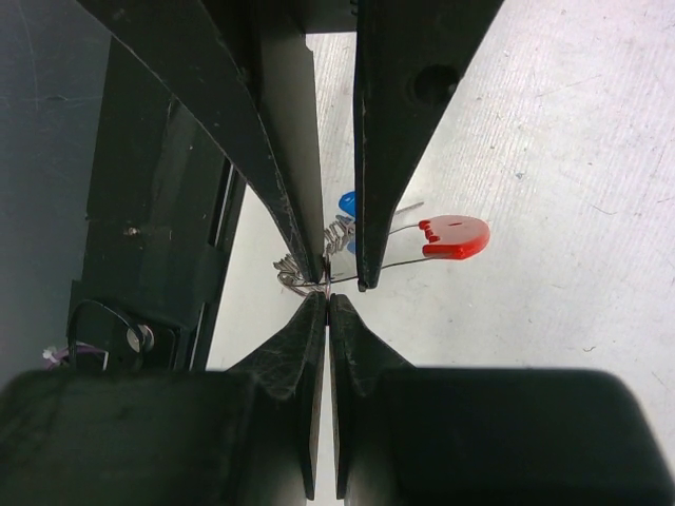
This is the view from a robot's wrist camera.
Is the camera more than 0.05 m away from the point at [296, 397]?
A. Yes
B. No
A
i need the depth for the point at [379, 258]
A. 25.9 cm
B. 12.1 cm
B
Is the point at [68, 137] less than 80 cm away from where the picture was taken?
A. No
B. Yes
B
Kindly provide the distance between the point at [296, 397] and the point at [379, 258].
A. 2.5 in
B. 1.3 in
A
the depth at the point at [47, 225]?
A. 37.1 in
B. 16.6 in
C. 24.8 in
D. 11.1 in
B
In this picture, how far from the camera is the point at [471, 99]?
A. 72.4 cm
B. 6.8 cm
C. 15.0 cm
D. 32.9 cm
D
